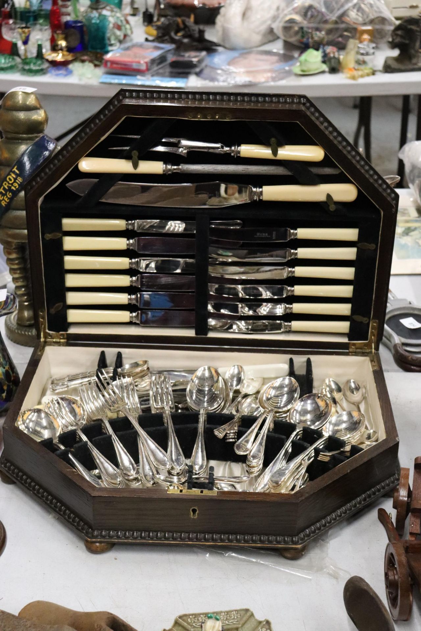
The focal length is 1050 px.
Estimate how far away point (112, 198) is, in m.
1.30
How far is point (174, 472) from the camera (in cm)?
115.4
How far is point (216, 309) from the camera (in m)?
1.36
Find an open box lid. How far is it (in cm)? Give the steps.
Pixel: (217, 117)
Edges: (28, 202), (394, 220)
Apparent span = √((394 - 28)² + (220 - 202)²) = 366 px
Physical span ≈ 44.9 cm
Distance = focal length · physical span / apparent span = 1050 · 44.9 / 366 = 128.8 cm
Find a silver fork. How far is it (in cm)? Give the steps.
Pixel: (132, 412)
Edges: (102, 371), (166, 467)
Apparent span = √((166 - 102)² + (467 - 371)²) = 115 px
Physical span ≈ 14.0 cm
Distance = focal length · physical span / apparent span = 1050 · 14.0 / 115 = 127.8 cm
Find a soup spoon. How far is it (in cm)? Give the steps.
Pixel: (204, 402)
Edges: (197, 474), (210, 366)
Apparent span = √((210 - 197)² + (474 - 366)²) = 109 px
Physical span ≈ 13.4 cm
Distance = focal length · physical span / apparent span = 1050 · 13.4 / 109 = 129.1 cm
